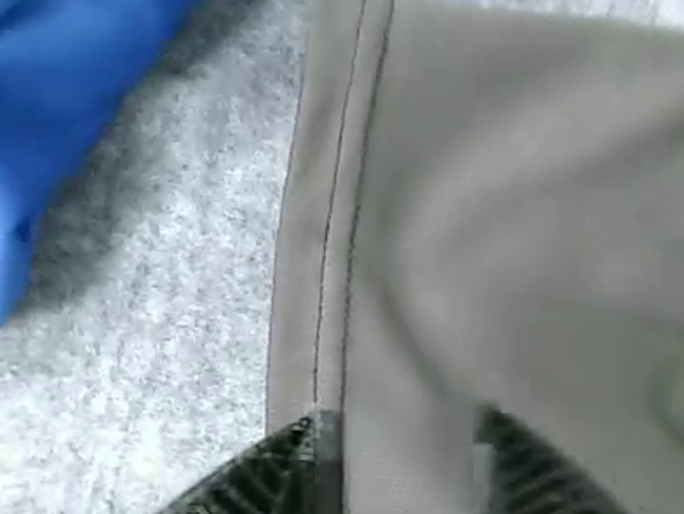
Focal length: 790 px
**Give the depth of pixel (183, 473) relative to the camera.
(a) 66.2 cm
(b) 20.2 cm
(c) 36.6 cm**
(b)

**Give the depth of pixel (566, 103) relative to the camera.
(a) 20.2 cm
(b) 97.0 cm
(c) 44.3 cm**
(a)

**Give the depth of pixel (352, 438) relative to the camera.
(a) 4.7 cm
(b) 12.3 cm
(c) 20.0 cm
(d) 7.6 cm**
(c)

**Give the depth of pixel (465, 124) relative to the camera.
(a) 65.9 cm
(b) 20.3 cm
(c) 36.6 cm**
(b)

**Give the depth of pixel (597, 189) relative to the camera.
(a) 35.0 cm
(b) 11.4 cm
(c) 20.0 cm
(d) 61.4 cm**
(c)

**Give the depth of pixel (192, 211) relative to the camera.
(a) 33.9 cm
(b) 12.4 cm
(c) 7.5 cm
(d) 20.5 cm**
(d)

